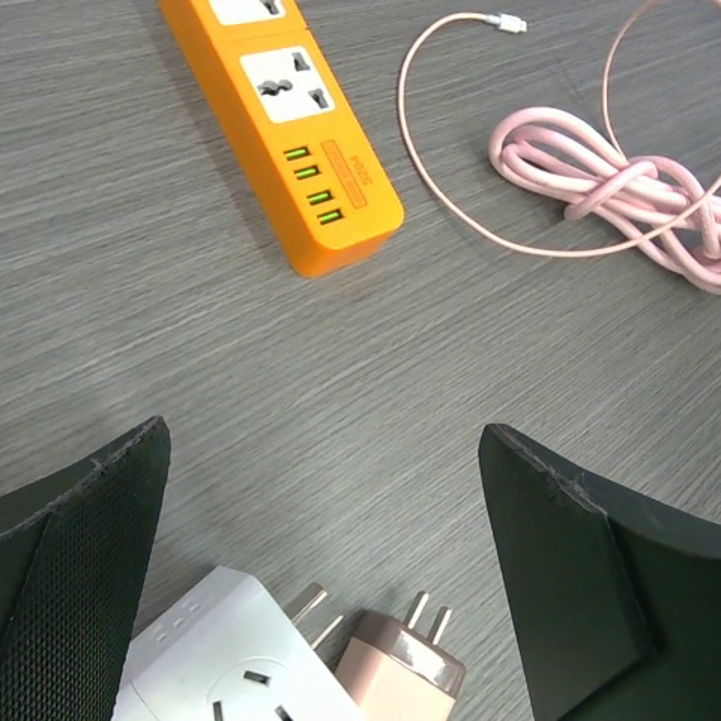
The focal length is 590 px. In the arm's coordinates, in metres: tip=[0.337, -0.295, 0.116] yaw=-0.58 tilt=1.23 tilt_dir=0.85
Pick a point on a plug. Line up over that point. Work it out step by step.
Plug: at (397, 672)
Spot straight below the gripper: (243, 484)
Error right in the image ≈ 0.055 m
Error up in the image ≈ -0.069 m
Image right, in the arm's axes = (cos(yaw), sin(yaw)) = (cos(-0.58), sin(-0.58)) = (0.836, -0.548)
Image up, in the arm's axes = (-sin(yaw), cos(yaw)) = (0.548, 0.836)
Move = error right * image right + error up * image up = 0.055 * (0.836, -0.548) + (-0.069) * (0.548, 0.836) = (0.008, -0.088) m
New position = tip + move = (0.337, -0.295) + (0.008, -0.088) = (0.345, -0.383) m
Length of the move = sqrt(0.008^2 + (-0.088)^2) = 0.088 m
Lined up already (within 0.02 m)? 0.088 >= 0.02, so no
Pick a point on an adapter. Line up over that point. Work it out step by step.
Adapter: at (304, 150)
Spot straight below the gripper: (243, 484)
Error right in the image ≈ 0.011 m
Error up in the image ≈ 0.138 m
Image right, in the arm's axes = (cos(yaw), sin(yaw)) = (cos(-0.58), sin(-0.58)) = (0.836, -0.548)
Image up, in the arm's axes = (-sin(yaw), cos(yaw)) = (0.548, 0.836)
Move = error right * image right + error up * image up = 0.011 * (0.836, -0.548) + 0.138 * (0.548, 0.836) = (0.085, 0.109) m
New position = tip + move = (0.337, -0.295) + (0.085, 0.109) = (0.422, -0.186) m
Length of the move = sqrt(0.085^2 + 0.109^2) = 0.138 m
Lined up already (within 0.02 m)? 0.138 >= 0.02, so no
